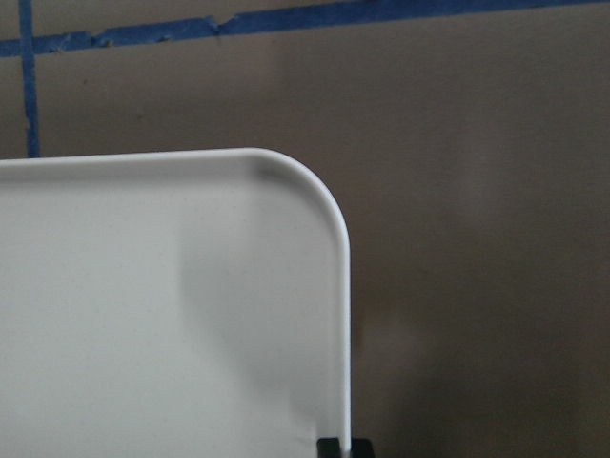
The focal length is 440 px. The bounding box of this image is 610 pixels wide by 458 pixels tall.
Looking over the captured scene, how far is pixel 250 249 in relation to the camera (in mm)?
166

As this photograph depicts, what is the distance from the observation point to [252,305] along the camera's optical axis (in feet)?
0.546

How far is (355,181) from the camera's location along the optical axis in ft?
0.636

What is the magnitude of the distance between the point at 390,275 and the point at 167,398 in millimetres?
105

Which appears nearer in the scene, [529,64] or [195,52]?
[529,64]

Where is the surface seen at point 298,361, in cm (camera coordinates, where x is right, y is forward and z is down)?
(-0.3, 16.4, 5.0)

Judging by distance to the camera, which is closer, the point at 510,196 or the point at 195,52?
the point at 510,196

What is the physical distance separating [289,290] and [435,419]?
0.093 m

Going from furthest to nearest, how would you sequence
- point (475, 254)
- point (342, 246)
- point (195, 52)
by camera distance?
point (195, 52) → point (475, 254) → point (342, 246)

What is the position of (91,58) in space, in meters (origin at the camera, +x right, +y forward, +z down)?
(-0.111, 0.226, -0.087)

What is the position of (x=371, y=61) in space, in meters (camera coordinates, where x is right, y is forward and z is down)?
(0.028, 0.187, -0.070)

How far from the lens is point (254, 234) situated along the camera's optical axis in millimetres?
165

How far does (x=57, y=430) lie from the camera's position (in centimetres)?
18.9

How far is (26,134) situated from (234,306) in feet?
0.553

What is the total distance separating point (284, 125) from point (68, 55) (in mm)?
126

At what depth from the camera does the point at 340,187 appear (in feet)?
0.642

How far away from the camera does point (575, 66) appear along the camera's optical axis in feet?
0.545

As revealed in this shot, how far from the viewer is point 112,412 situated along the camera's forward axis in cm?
18.3

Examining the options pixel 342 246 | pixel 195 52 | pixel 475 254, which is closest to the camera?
pixel 342 246

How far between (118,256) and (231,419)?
0.257ft

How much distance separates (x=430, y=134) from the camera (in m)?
0.183

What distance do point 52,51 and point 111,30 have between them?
1.49 inches

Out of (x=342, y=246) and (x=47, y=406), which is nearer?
(x=342, y=246)
